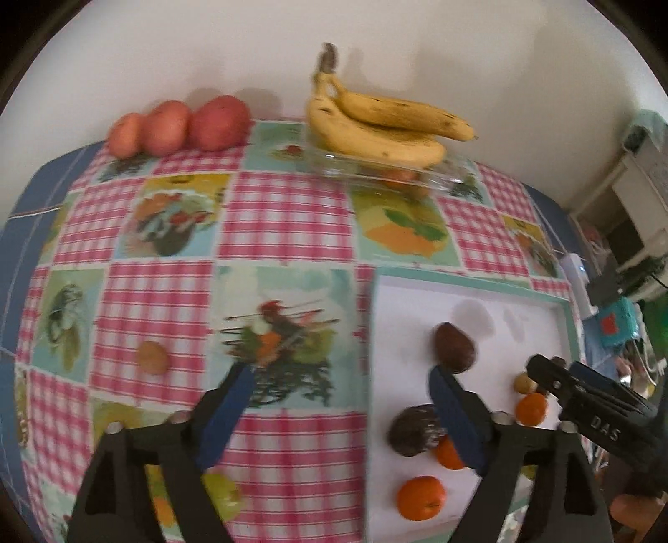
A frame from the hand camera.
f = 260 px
**Would point (347, 163) be farther from the viewpoint than point (330, 385)? (Y/N)**
Y

**Would point (206, 204) be farther from the viewpoint than point (383, 480)? (Y/N)**
Y

**Would point (398, 263) be farther from the viewpoint than point (292, 345)? (Y/N)**
Y

**Estimate the distance from the camera to point (490, 392).**
~201 mm

**Based on this photo, what's the distance between point (490, 392) and point (292, 345)?**
~189 mm

